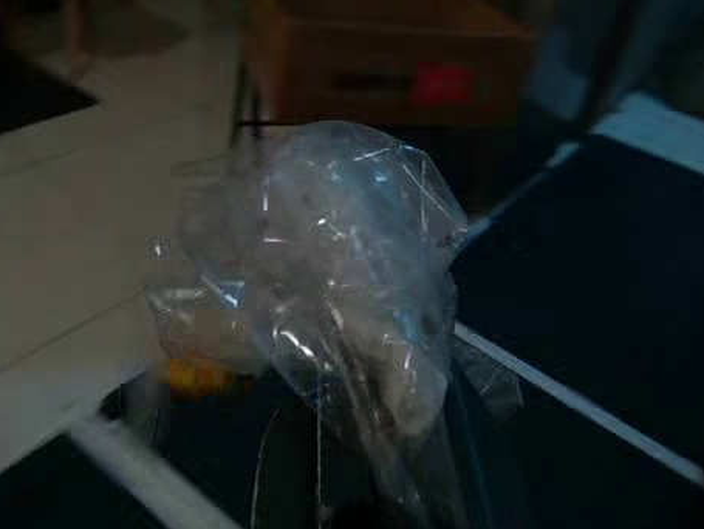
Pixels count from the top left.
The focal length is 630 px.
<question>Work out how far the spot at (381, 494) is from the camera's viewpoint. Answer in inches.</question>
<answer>2.9 in</answer>
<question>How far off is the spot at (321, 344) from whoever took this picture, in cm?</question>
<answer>8.6 cm</answer>
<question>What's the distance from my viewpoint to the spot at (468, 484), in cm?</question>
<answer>6.9 cm</answer>
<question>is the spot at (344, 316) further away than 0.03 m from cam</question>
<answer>yes</answer>
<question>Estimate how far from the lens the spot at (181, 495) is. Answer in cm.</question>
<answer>92.5 cm</answer>
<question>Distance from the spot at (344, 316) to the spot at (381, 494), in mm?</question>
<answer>23 mm</answer>
